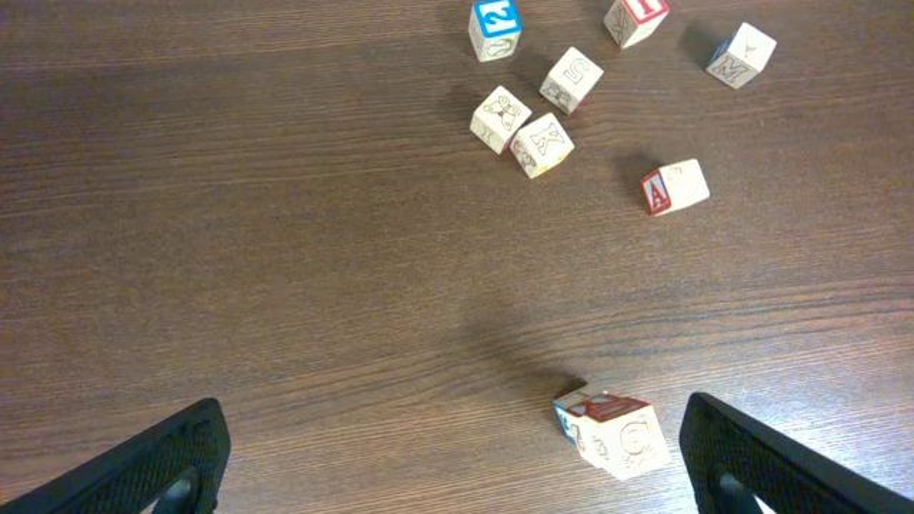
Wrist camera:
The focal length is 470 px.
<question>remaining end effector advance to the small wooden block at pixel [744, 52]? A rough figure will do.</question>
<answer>About 318 mm</answer>
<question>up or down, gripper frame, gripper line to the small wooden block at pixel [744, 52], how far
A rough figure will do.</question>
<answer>59 mm up</answer>
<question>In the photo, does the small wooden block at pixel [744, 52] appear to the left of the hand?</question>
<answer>No</answer>
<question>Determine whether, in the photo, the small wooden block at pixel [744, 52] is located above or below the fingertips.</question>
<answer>Above</answer>
